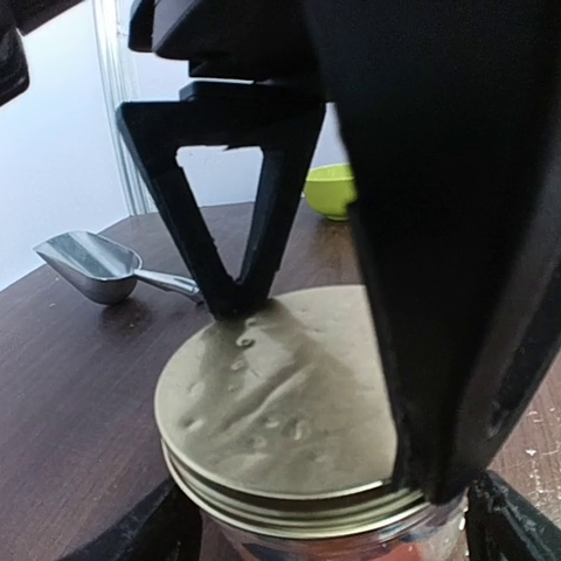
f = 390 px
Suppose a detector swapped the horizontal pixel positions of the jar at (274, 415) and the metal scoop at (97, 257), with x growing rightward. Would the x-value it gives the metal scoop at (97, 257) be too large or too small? Too large
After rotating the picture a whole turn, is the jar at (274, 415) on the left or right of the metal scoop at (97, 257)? Right
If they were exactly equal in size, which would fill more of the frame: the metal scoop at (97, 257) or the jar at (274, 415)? The jar
